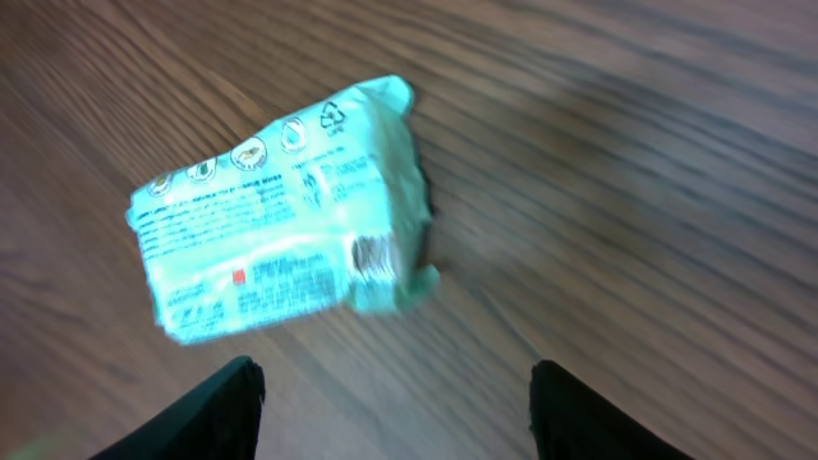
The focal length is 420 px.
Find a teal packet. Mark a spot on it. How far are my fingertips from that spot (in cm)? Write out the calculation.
Where the fingertips would meet: pixel (404, 380), depth ≈ 9.5 cm
Teal packet: pixel (279, 229), depth ≈ 14.5 cm
Ahead = object depth - fingertip depth = 14.5 - 9.5 = 5.0 cm
Right of the fingertips ≈ -4.4 cm
Down from the fingertips ≈ -3.4 cm
Distance = √(ahead² + right² + down²) = √(5.0² + (-4.4)² + (-3.4)²) = 7.5 cm
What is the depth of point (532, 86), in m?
0.136
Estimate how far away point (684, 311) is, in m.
0.126
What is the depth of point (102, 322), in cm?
22.9
